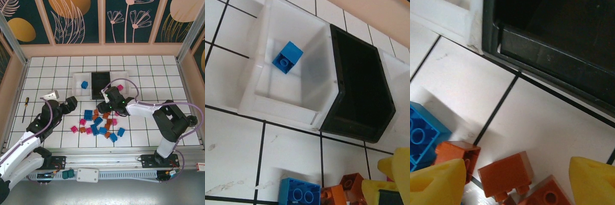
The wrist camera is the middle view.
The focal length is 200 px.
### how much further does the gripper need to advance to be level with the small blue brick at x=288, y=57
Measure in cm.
24.2cm ahead.

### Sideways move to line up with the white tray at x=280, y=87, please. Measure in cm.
1.7cm left.

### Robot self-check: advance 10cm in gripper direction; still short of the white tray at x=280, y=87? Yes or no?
Yes.

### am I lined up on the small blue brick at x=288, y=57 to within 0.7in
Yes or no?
No.

